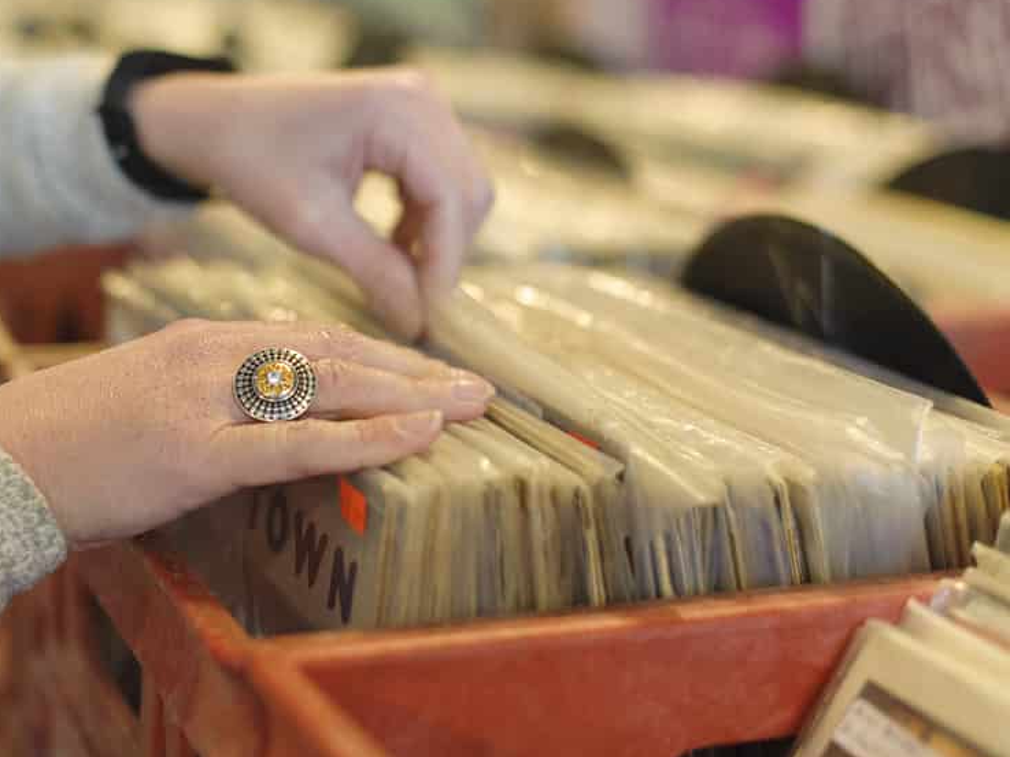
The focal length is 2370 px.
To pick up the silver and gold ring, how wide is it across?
2.4 centimetres

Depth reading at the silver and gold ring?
69.8 centimetres

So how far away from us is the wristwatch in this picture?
95.4 centimetres

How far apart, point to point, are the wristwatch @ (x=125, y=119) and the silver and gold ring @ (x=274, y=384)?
28.1 centimetres

